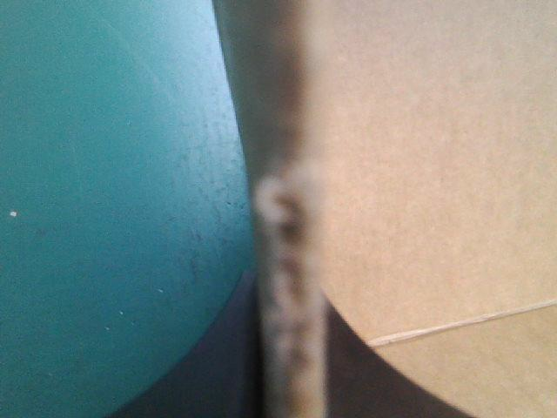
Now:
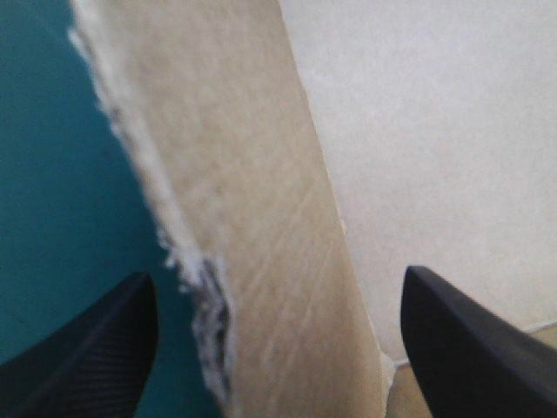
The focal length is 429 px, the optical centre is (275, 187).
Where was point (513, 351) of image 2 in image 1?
on the gripper
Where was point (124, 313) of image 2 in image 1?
on the gripper
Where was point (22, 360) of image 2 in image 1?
on the gripper
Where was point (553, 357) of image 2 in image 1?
on the gripper
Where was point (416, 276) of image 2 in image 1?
on the gripper
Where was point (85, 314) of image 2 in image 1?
on the gripper
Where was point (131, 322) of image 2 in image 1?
on the gripper
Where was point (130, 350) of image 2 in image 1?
on the gripper
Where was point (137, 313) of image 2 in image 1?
on the gripper
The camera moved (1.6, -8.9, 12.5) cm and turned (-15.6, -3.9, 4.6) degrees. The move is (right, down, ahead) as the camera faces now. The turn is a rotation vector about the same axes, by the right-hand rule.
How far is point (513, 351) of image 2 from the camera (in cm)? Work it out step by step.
In image 1: it moves with the camera, so can't triangulate
Depth by eye ≈ 7.6 cm
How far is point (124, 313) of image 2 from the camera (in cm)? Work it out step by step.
In image 1: it moves with the camera, so can't triangulate
Depth by eye ≈ 9.7 cm
